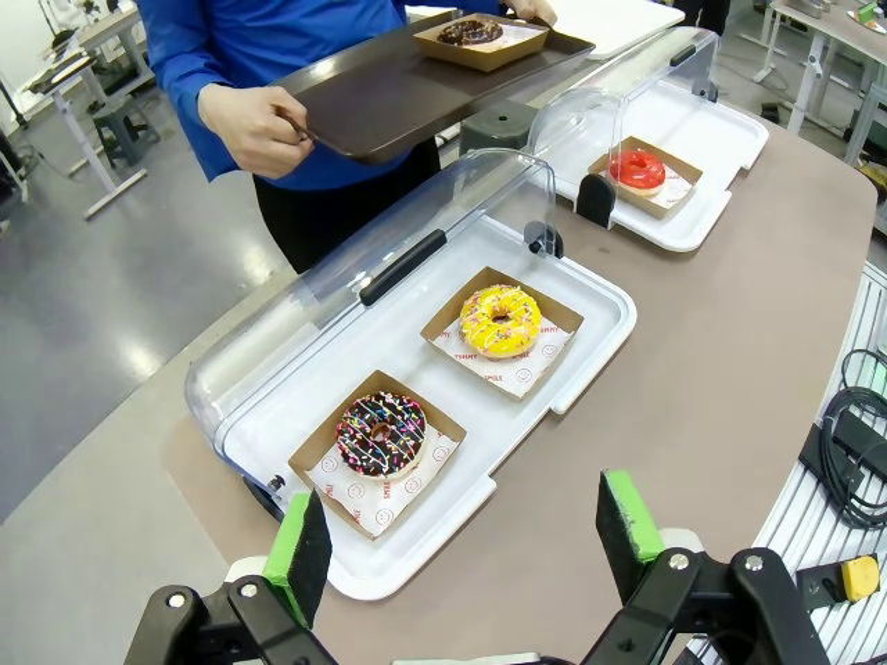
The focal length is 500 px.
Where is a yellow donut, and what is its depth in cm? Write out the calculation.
Location: (501, 317)
Edges: (460, 322), (541, 322)
Size in pixels = 541 - 460 = 81 px
True size: about 9.1 cm
Depth = focal length * true size / size in pixels = 500 * 9.1 / 81 = 56.2 cm
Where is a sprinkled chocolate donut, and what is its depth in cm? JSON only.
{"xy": [380, 432], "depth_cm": 50.8}
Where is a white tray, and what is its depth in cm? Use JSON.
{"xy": [417, 532], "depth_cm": 46.6}
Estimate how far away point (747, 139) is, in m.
0.77
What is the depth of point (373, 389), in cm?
54.8
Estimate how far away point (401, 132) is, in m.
0.48
